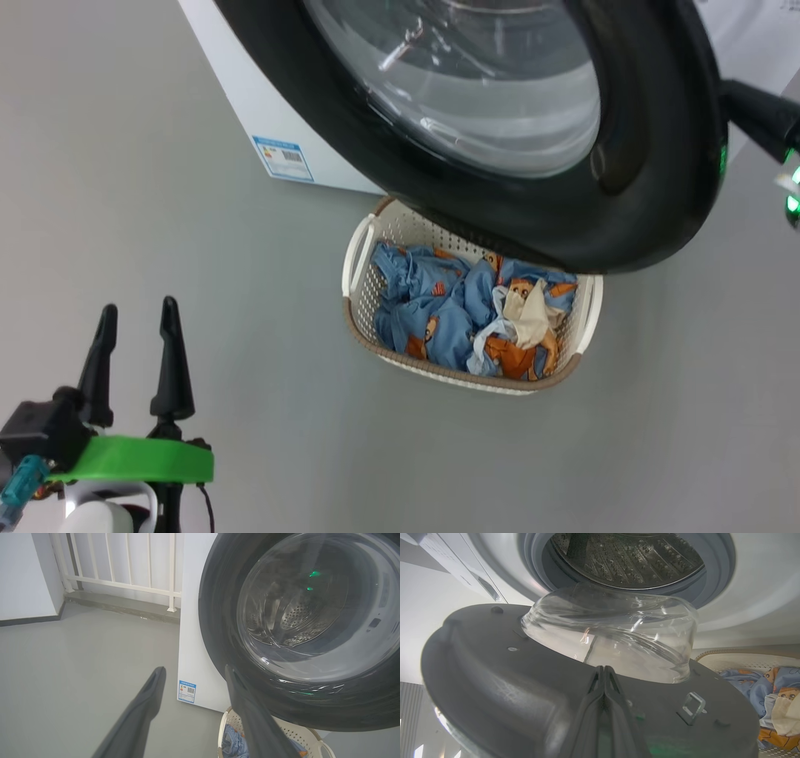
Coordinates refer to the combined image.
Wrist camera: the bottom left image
To pick up the blue label sticker at (187, 691), how wide is it across? Roughly is fine. Say it as you would aloud.
Seventy-one millimetres.
